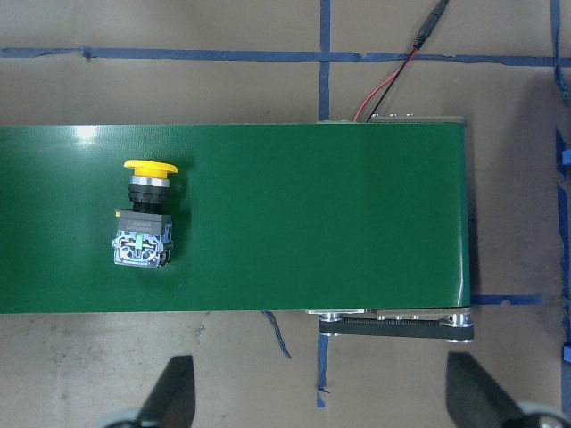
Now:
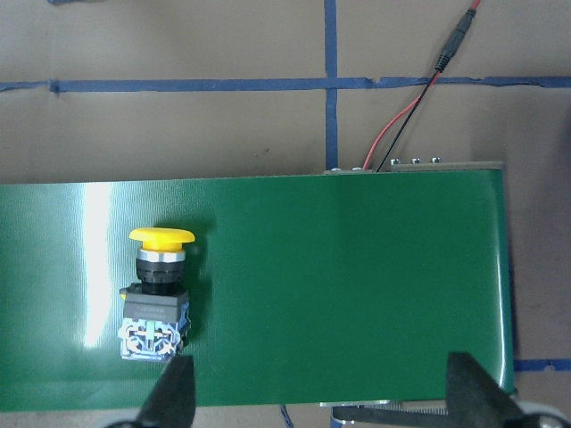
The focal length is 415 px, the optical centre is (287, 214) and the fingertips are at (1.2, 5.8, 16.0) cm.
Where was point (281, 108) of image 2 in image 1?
[281, 76]
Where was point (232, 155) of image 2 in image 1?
[237, 114]
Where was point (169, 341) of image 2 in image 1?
[154, 251]
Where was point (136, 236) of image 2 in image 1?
[129, 164]
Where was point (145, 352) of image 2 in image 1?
[134, 259]
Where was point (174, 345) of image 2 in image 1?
[158, 254]
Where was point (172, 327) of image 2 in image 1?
[157, 239]
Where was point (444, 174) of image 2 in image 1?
[414, 125]
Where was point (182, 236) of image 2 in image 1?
[167, 166]
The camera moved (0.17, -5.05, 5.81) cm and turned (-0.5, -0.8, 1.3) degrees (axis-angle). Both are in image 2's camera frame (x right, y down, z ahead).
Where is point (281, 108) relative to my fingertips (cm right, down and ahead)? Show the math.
Match in image 1: (281, 76)
Lens distortion: small
Without the rotation = (281, 76) rotated by (0.5, 0.8, -1.3) degrees = (284, 72)
Disparity in y = 72 - 108 = -36 px
Pixels from centre = 72 - 214 = -142 px
Depth = (focal length * move down - pixels from centre * move ahead) / disparity = (415 * (-5.05) - (-142) * 5.81) / (-36) = (-2095.75 - (-825.02)) / (-36) = -1270.73 / (-36) = 35.3 cm
Right of the camera = (x - centre x) * depth / focal length = (281 - 287) * 35.3 / 415 = -0.5 cm
Down from the camera = (y - centre y) * depth / focal length = (108 - 214) * 35.3 / 415 = -9.0 cm
Offset = (right, down, depth) - fingertips = (-0.5, -9.0, 35.3) - (1.2, 5.8, 16.0) = (-1.7, -14.8, 19.3) cm
Is that point where the fingertips would close? no
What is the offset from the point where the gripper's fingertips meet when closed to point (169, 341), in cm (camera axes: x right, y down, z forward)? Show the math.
Match in image 1: (154, 251)
Lens distortion: small
Without the rotation = (154, 251) rotated by (0.5, 0.8, -1.3) degrees = (161, 250)
Disparity in y = 250 - 341 = -91 px
Pixels from centre = 250 - 214 = 36 px
Depth = (focal length * move down - pixels from centre * move ahead) / disparity = (415 * (-5.05) - 36 * 5.81) / (-91) = (-2095.75 - 209.16) / (-91) = -2304.91 / (-91) = 25.3 cm
Right of the camera = (x - centre x) * depth / focal length = (169 - 287) * 25.3 / 415 = -7.2 cm
Down from the camera = (y - centre y) * depth / focal length = (341 - 214) * 25.3 / 415 = 7.7 cm
Offset = (right, down, depth) - fingertips = (-7.2, 7.7, 25.3) - (1.2, 5.8, 16.0) = (-8.4, 1.9, 9.3) cm
Is that point where the fingertips would close? no
